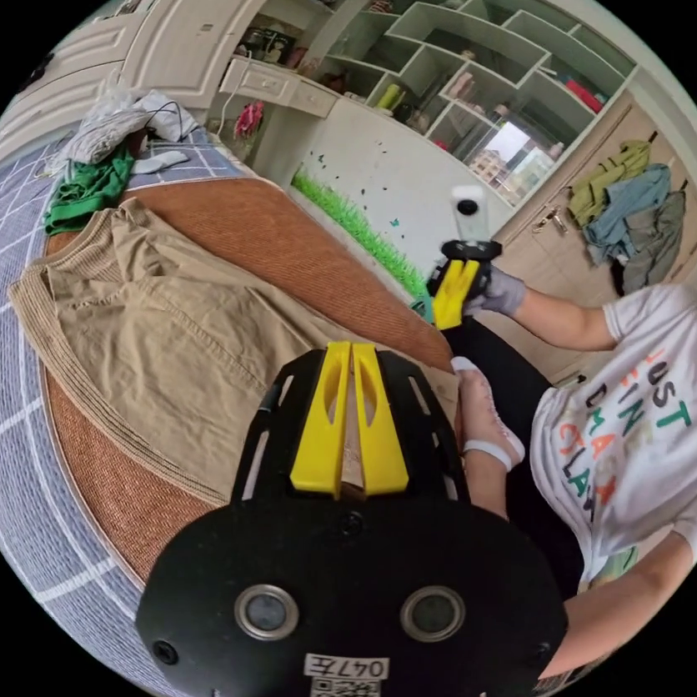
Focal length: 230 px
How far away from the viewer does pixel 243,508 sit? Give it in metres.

0.050 metres

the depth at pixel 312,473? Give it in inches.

2.6 inches

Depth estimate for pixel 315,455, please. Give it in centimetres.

7.0 centimetres

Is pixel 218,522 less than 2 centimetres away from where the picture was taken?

no

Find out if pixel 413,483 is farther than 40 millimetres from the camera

yes

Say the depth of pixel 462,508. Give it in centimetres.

4.9 centimetres

